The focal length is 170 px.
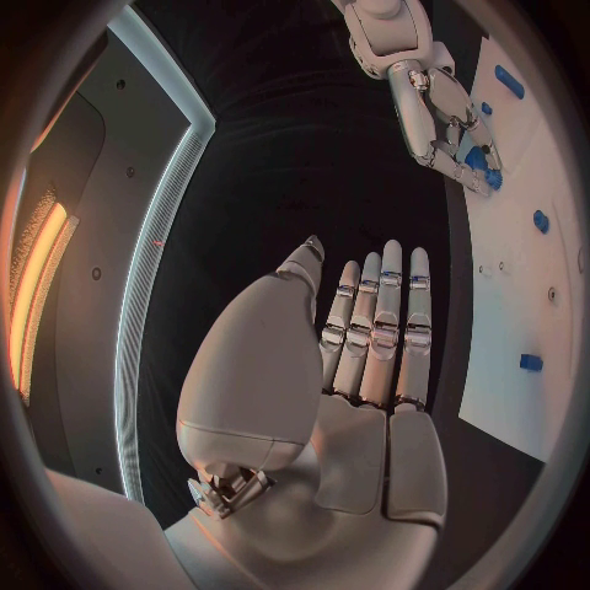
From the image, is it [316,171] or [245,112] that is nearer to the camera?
[316,171]

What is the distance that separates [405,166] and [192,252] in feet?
3.755

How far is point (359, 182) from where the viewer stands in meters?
0.601

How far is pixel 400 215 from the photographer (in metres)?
0.519

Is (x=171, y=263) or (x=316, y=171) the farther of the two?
(x=171, y=263)

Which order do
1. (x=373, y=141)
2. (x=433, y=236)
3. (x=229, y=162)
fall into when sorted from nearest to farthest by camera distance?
(x=433, y=236)
(x=373, y=141)
(x=229, y=162)

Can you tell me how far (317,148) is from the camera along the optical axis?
0.710 meters

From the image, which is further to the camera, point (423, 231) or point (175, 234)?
point (175, 234)

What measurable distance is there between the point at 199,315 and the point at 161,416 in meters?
0.667

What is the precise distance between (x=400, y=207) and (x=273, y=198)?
0.542m

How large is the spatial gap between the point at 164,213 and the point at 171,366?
0.897 m

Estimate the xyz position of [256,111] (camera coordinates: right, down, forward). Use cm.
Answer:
(-32.0, -113.4, 97.3)

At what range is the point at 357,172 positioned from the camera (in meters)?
0.614

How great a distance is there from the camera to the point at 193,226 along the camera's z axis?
91.4 cm

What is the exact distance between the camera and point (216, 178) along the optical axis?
93.0cm

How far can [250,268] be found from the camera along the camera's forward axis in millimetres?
698

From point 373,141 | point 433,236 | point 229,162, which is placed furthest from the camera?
point 229,162

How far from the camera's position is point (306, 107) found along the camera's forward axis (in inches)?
31.81

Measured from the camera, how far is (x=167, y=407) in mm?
750

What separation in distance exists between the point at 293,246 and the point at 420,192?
21.44 inches

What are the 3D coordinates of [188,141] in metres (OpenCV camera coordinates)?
(-0.900, -1.012, 0.986)

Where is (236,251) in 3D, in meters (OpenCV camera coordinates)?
(-0.285, -0.163, 0.744)

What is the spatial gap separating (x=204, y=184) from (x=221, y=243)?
0.520 m
